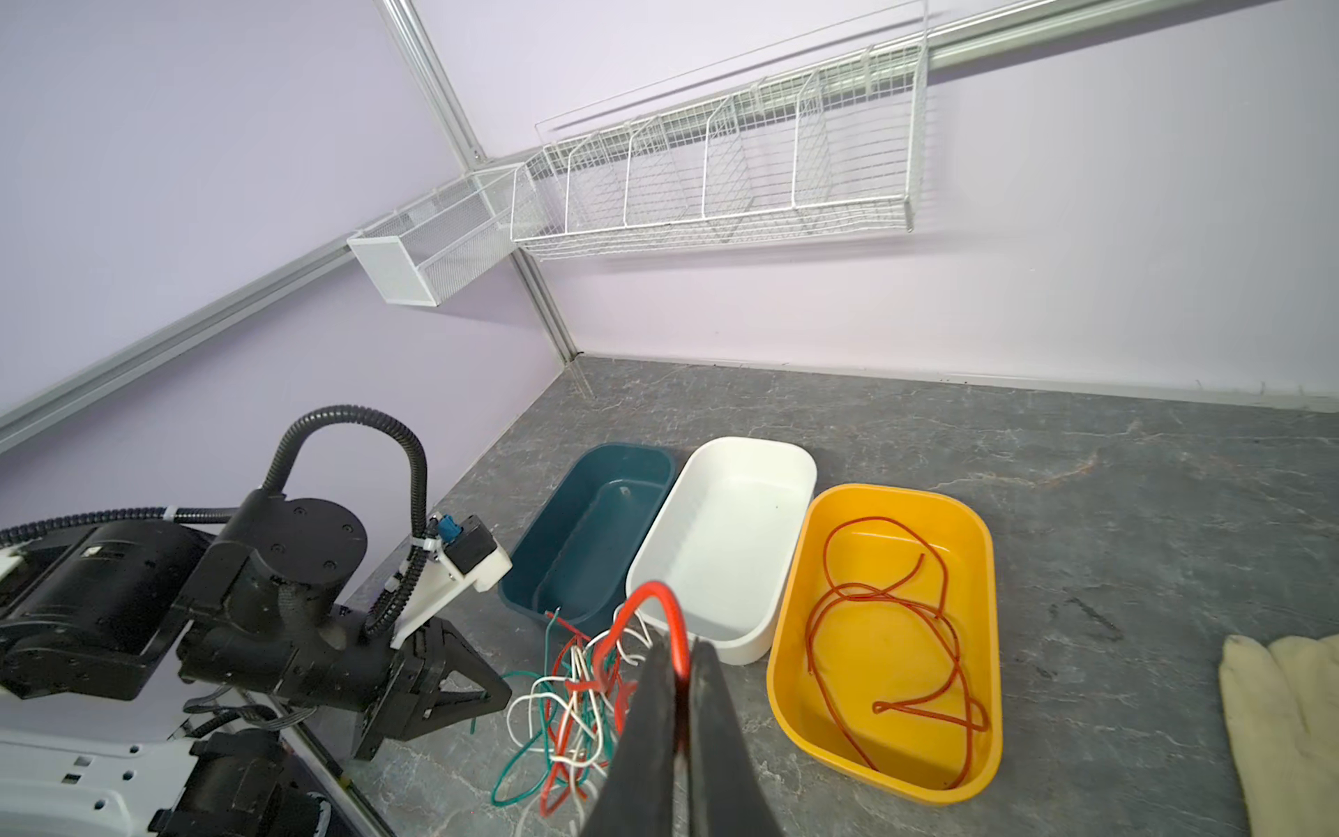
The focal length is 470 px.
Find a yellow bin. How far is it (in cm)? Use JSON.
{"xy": [881, 658], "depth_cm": 42.9}
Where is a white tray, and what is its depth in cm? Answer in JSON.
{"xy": [718, 547], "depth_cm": 57.1}
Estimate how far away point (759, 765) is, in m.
0.40
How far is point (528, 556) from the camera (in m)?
0.60
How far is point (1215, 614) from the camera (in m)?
0.38
